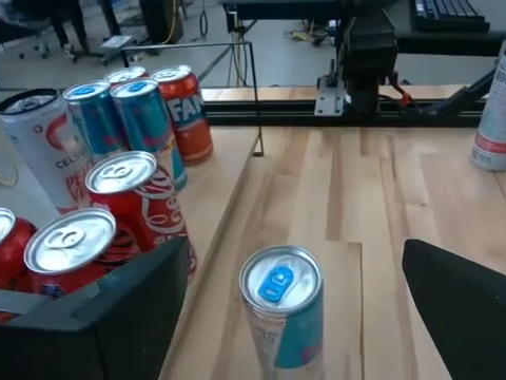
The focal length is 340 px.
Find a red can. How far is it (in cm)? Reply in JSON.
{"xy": [175, 78], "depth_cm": 41.4}
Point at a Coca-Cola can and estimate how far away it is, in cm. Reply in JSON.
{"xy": [67, 246], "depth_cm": 20.4}
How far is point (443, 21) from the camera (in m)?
0.762
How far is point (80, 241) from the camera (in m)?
0.207
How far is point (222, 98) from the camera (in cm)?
76.0
